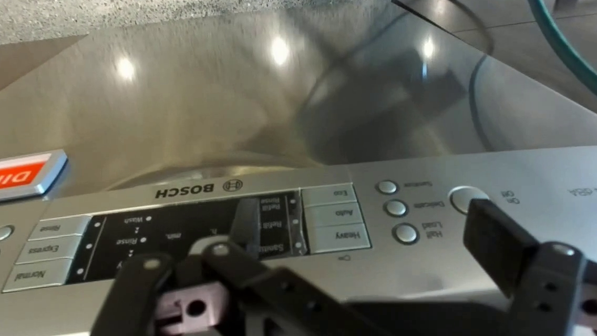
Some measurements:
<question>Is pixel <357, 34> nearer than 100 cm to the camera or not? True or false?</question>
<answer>true</answer>
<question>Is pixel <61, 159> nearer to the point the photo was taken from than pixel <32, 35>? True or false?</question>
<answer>true</answer>
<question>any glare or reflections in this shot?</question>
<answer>Yes, there are several bright light reflections on the shiny surface.</answer>
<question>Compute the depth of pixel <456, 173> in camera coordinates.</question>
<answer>The camera is 22.6 cm from pixel <456, 173>.</answer>
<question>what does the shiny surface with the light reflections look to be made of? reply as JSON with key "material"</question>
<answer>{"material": "metal"}</answer>
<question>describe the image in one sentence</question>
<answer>A dark gripper is in front of a Bosch appliance's control panel, which appears upside down with buttons, a black display and a shiny metallic surface beyond it.</answer>
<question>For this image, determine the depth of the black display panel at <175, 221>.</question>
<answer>Roughly 20.8 cm.</answer>
